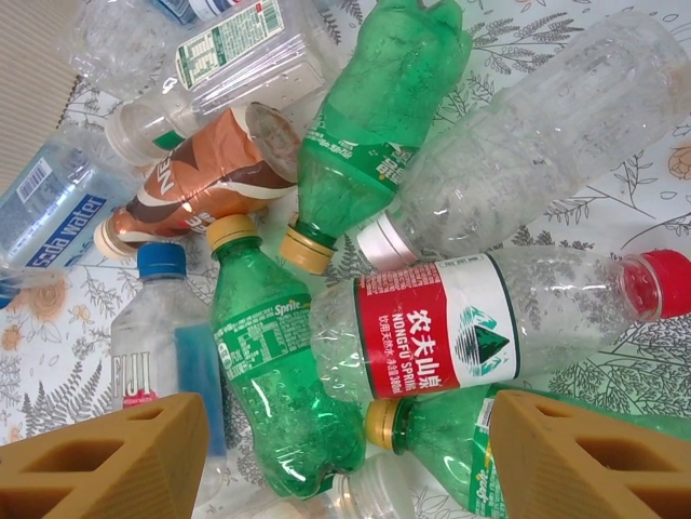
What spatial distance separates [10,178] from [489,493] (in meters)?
0.41

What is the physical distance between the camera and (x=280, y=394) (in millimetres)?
218

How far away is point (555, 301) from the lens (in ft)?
0.59

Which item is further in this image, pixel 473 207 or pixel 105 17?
pixel 105 17

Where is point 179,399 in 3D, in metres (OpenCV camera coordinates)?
(-0.034, 0.029, 0.086)

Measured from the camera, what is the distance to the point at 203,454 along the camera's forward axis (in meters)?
0.09

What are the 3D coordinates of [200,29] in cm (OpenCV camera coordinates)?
(-9.0, -14.0, 25.9)

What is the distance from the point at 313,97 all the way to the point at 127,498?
10.25 inches

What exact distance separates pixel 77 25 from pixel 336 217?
240mm

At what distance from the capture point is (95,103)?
360 mm

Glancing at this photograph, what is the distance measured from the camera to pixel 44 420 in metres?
0.34

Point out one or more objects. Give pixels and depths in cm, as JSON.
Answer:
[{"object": "squashed brown-labelled bottle", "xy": [205, 178], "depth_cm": 24.5}, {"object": "blue cap", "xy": [161, 258], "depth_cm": 27.2}, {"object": "yellow cap", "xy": [232, 230], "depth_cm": 25.3}]

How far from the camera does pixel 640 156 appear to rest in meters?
0.23

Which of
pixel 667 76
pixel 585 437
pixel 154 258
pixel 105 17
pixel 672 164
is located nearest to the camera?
pixel 585 437

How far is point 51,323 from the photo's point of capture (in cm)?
35.1

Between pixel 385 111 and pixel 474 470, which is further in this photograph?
pixel 385 111

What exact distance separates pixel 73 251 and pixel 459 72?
0.990ft

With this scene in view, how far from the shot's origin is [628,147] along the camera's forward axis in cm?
19.0
